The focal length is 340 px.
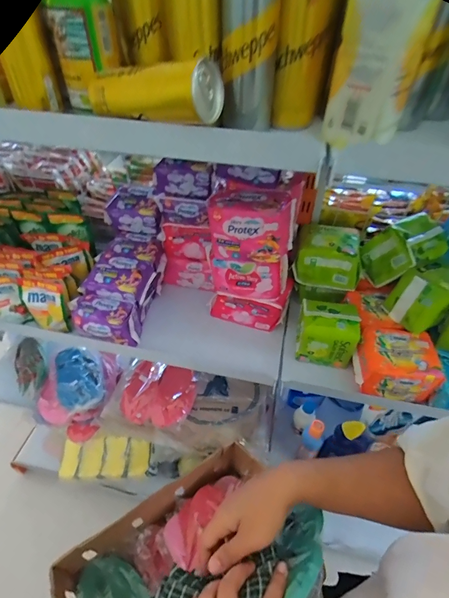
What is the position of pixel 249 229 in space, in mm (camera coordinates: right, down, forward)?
(40, -110, 542)

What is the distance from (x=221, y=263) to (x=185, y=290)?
0.19 metres

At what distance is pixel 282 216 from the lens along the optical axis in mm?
530

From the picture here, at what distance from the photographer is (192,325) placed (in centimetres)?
70.3

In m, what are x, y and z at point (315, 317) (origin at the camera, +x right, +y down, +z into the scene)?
(0.151, 0.031, 0.561)

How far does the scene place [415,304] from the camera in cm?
55.7

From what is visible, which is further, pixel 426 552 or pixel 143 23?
pixel 143 23

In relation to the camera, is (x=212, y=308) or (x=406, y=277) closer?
(x=406, y=277)

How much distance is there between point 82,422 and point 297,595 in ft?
2.38

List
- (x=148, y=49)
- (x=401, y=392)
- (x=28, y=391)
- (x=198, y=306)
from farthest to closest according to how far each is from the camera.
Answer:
(x=28, y=391) > (x=198, y=306) > (x=401, y=392) > (x=148, y=49)

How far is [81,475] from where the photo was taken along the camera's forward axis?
1091mm

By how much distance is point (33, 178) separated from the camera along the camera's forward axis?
0.79 meters

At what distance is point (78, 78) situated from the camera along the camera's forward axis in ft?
1.20

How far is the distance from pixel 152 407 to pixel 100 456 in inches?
17.99

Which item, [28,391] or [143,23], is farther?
[28,391]

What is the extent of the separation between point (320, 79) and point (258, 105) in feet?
0.24

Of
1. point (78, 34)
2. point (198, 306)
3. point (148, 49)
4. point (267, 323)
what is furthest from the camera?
point (198, 306)

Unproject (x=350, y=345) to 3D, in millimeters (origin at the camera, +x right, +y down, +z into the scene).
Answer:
(207, 76, 558)

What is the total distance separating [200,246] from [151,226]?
0.358 feet

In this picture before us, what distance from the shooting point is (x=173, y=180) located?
0.61 m

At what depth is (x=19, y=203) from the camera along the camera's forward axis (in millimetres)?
752

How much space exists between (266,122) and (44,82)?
9.81 inches

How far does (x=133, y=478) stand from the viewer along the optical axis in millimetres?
1073
